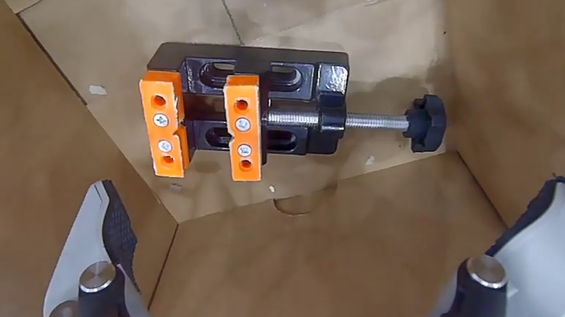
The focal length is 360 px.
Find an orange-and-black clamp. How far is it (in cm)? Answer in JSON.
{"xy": [294, 90], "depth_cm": 19.8}
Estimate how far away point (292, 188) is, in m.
0.26
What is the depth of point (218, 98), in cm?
19.9
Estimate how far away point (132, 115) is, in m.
0.23
